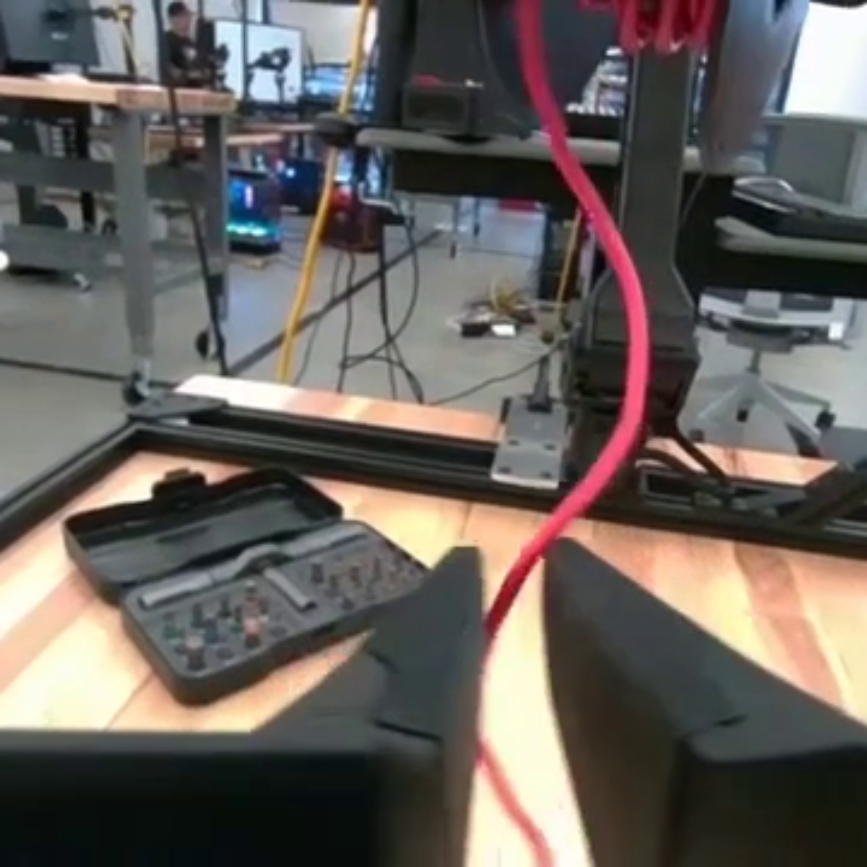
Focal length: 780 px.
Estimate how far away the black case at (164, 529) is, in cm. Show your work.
Physical size ≈ 16.4 cm
Edges: (74, 563), (302, 479)
Size in the image = √((302 − 74)² + (563 − 479)²) = 243 px
Distance from the camera = focal length × physical size ÷ size in the image = 780 × 16.4 ÷ 243 = 52.6 cm
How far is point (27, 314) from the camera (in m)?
3.516
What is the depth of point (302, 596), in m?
0.428
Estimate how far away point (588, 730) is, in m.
0.084
